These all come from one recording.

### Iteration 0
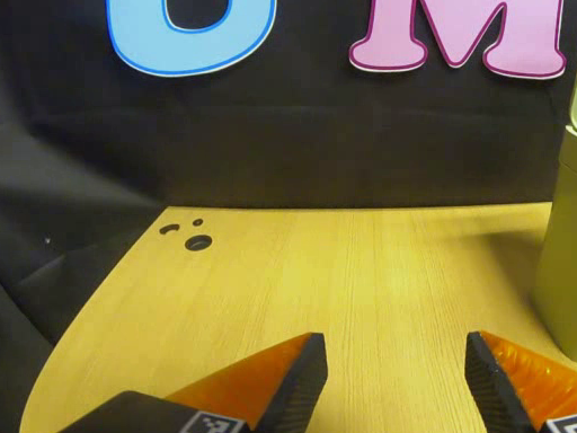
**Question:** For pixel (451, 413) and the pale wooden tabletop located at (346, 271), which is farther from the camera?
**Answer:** the pale wooden tabletop located at (346, 271)

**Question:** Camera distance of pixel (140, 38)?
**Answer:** about 43.7 centimetres

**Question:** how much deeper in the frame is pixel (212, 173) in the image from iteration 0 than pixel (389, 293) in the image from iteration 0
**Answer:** about 15.6 centimetres


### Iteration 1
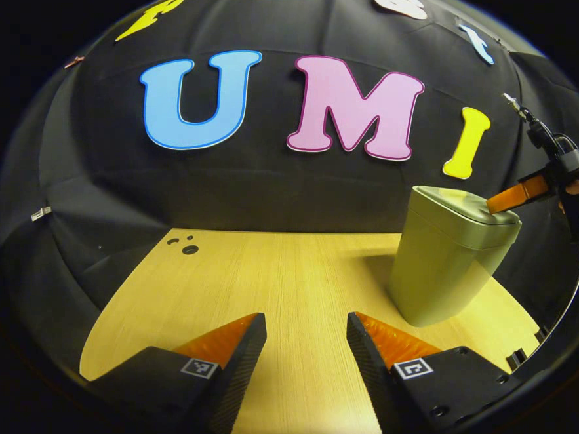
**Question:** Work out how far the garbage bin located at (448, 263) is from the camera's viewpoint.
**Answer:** about 25.8 centimetres

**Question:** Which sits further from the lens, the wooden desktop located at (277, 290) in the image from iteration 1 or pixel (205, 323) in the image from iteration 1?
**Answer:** the wooden desktop located at (277, 290) in the image from iteration 1

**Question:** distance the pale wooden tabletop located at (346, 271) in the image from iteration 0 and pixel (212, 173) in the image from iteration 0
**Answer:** about 30.8 centimetres

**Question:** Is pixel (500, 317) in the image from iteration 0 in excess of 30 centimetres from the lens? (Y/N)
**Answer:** Y

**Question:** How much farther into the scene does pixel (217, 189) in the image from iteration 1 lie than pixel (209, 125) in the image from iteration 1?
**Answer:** about 13.9 centimetres

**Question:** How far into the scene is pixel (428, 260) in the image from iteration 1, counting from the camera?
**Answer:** about 30.5 centimetres

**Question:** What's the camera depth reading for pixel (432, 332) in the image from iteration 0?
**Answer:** about 41.5 centimetres

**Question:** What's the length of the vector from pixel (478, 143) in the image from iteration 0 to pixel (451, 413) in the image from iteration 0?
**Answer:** about 45.3 centimetres

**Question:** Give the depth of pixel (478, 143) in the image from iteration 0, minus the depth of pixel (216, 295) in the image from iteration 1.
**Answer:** 7.8 centimetres

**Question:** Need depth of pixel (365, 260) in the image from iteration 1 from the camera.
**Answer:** about 56.5 centimetres

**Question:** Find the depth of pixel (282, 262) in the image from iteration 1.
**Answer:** about 55.3 centimetres

